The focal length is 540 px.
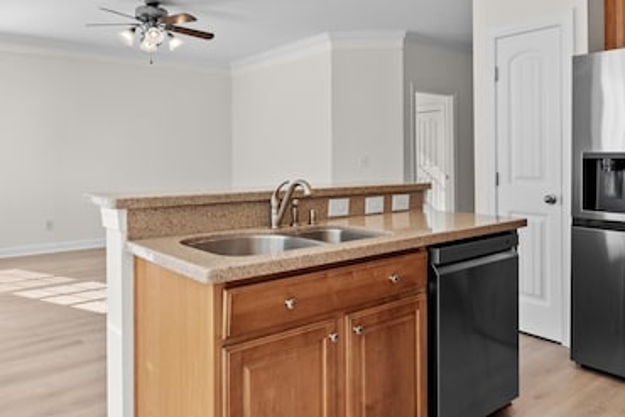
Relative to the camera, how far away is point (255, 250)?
7.37 ft

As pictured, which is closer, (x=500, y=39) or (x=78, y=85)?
(x=500, y=39)

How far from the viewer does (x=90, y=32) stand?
244 inches

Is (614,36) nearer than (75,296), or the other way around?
(614,36)

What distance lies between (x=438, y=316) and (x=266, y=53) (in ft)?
19.4

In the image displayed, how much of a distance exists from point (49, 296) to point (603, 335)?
423cm

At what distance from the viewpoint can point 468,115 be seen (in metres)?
7.03

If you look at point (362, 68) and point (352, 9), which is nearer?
point (352, 9)

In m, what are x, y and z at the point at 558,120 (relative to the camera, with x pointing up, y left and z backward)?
(0.56, -1.55, -3.33)

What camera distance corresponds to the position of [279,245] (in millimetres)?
2255

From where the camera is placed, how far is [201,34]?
198 inches

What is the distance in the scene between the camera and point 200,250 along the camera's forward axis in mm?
1904

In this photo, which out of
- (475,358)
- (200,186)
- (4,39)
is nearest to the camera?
(475,358)

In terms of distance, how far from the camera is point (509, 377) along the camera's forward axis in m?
2.50

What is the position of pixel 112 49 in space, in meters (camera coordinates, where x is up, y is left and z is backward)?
(2.09, 2.62, -6.98)

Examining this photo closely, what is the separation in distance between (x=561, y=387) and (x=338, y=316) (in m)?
1.68

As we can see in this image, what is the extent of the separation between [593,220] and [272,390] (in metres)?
2.11

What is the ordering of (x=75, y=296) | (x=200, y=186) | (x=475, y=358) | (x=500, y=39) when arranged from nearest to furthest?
(x=475, y=358) → (x=500, y=39) → (x=75, y=296) → (x=200, y=186)

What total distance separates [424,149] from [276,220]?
5218 millimetres

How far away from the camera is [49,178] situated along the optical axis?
6816 millimetres

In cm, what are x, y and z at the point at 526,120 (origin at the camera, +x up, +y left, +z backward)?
(59, -141, -351)

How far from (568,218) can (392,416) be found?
195cm

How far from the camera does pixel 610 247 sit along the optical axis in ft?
9.40
